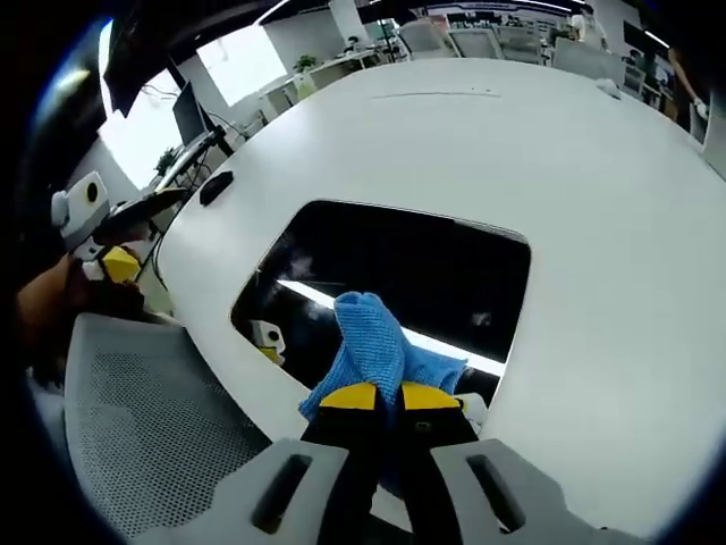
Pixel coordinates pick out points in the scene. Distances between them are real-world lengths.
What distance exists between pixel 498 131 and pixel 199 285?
18.11 inches

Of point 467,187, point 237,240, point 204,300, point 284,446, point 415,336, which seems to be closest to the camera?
point 284,446

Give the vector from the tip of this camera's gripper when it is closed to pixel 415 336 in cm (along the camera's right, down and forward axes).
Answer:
(1.4, -1.8, 1.4)

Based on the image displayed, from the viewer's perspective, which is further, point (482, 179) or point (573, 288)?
point (482, 179)

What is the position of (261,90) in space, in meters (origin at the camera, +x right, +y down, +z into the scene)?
(-2.063, -3.407, 3.031)

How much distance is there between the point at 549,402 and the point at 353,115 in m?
0.531

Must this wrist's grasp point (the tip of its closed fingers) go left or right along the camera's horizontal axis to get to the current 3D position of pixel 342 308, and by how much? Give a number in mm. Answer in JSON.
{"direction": "left", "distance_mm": 26}

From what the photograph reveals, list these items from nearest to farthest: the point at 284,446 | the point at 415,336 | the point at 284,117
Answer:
the point at 284,446 → the point at 415,336 → the point at 284,117

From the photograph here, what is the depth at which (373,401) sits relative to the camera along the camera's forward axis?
0.264 ft

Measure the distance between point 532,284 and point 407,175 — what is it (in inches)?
6.56

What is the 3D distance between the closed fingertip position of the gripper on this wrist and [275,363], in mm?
95

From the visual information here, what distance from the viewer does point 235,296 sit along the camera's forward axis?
0.724 feet

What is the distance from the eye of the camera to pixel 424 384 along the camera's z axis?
0.318 ft

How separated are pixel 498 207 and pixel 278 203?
26.1 cm

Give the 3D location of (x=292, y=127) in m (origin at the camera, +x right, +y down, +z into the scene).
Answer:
(-0.216, -0.392, 0.518)

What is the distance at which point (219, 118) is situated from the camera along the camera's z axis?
2784 millimetres

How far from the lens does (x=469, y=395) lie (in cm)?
11.1

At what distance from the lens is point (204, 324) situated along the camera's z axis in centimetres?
21.9

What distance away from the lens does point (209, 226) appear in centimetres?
35.4

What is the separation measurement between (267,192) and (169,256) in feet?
1.027

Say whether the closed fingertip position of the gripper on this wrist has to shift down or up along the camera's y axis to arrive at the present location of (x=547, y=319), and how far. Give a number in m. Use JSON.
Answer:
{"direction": "up", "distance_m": 0.027}

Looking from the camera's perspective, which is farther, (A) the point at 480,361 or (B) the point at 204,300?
(B) the point at 204,300

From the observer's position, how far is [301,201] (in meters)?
0.271

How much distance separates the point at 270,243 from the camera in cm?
24.5

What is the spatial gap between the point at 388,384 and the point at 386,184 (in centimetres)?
20.3

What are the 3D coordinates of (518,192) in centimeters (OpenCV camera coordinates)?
(13.5, -7.7, 18.3)

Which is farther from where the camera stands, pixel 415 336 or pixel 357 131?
pixel 357 131
